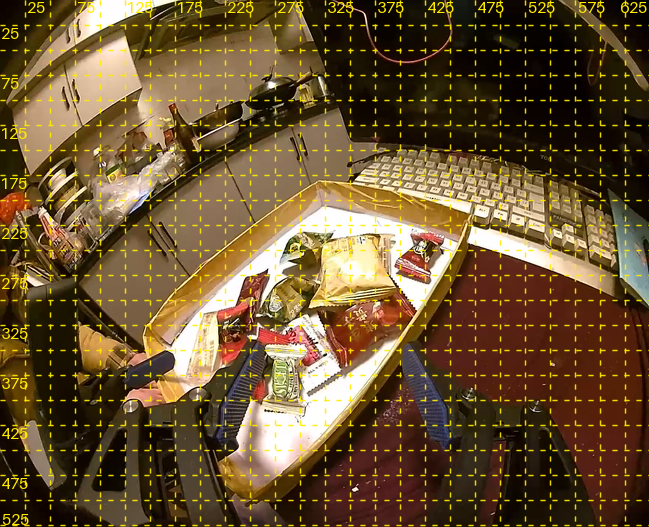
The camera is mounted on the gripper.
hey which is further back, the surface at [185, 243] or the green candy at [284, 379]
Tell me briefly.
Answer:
It's the surface at [185, 243].
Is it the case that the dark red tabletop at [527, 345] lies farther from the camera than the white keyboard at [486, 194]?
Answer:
No.
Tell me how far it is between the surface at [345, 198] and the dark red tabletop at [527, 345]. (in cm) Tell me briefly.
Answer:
approx 27 cm
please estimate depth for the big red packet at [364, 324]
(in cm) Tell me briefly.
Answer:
Around 17 cm.
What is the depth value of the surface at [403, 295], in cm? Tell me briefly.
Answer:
Approximately 18 cm.
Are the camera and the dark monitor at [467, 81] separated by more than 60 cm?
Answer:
No.
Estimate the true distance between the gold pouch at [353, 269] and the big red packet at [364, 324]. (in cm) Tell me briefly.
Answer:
Roughly 4 cm in a straight line.
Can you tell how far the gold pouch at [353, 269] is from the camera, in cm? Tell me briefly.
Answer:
Looks like 18 cm.
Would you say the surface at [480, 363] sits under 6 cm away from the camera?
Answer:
No.
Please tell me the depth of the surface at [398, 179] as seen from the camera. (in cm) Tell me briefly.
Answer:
Roughly 33 cm.
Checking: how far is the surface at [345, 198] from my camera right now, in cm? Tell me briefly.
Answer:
It's 31 cm away.
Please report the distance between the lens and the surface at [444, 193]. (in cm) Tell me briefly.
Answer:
28 cm from the camera.
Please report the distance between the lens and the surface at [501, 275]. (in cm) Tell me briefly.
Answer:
20 cm from the camera.
